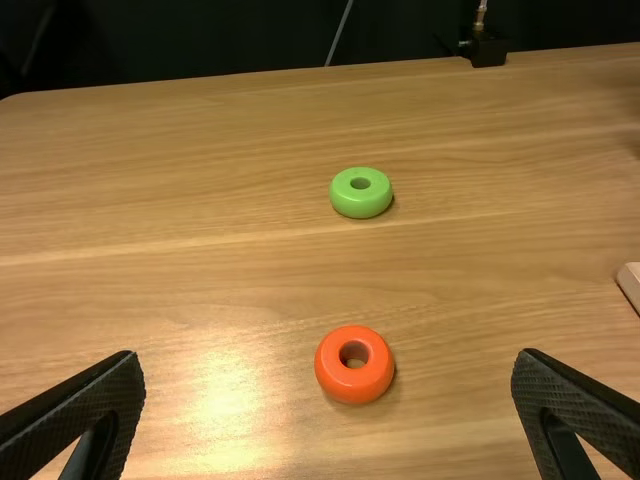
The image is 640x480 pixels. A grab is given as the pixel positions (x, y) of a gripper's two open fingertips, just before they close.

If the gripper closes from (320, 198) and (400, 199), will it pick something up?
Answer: Yes

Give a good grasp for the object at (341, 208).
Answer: [[317, 198], [404, 199]]

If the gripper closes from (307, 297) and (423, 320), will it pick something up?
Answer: No

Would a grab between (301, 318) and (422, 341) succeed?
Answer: No

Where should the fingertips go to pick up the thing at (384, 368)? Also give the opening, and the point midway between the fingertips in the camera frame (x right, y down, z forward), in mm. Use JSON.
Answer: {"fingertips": [[296, 369], [411, 373]], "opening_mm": 64, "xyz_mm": [17, 74, 218]}

